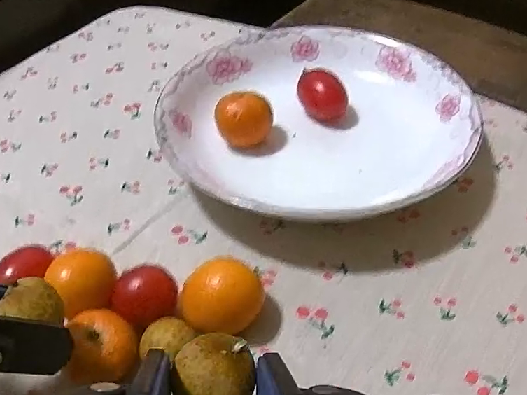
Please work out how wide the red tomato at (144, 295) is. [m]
It's about 0.03 m across.

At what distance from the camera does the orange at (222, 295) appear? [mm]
About 210 mm from the camera.

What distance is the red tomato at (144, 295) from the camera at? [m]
I'd say 0.22 m.

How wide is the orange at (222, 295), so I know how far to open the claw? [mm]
I'd put it at 33 mm.

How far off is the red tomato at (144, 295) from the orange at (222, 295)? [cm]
Best guess: 4 cm.

